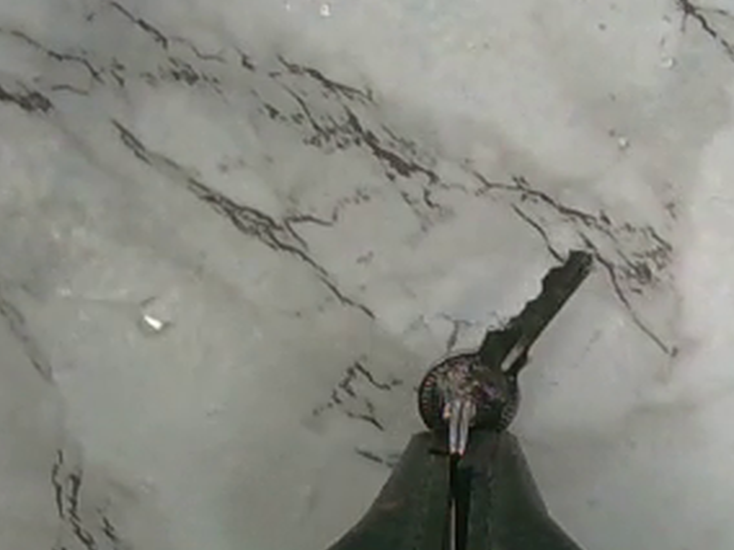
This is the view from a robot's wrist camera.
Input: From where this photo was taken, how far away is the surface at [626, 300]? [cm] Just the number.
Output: 15.4
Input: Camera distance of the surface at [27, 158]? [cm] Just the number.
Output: 16.2
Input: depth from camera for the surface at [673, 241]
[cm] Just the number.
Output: 15.3
